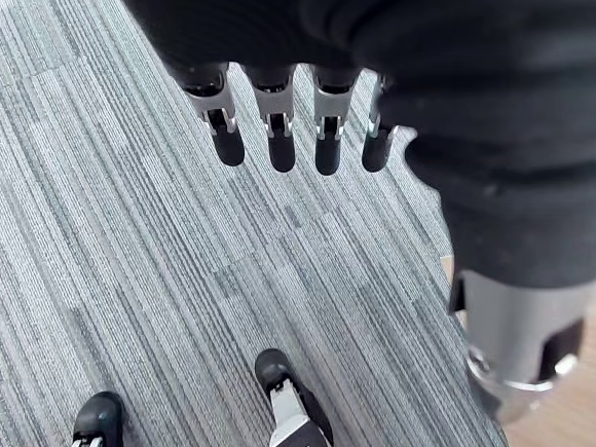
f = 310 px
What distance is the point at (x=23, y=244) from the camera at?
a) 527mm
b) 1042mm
a)
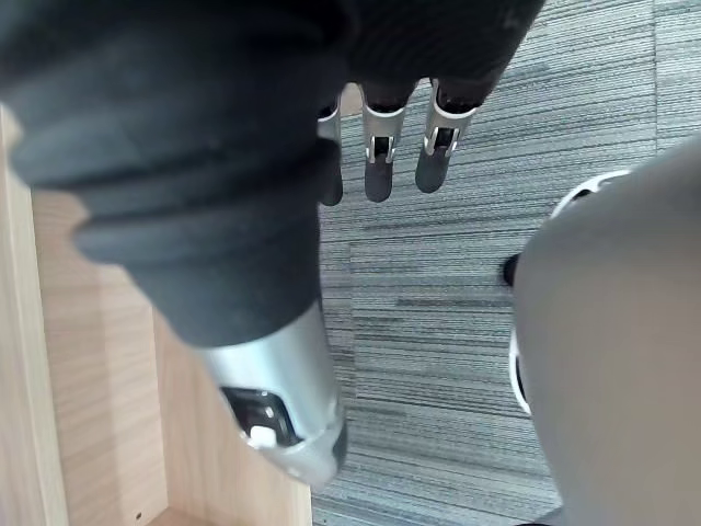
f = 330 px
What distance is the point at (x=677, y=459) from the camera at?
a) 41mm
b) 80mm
b)
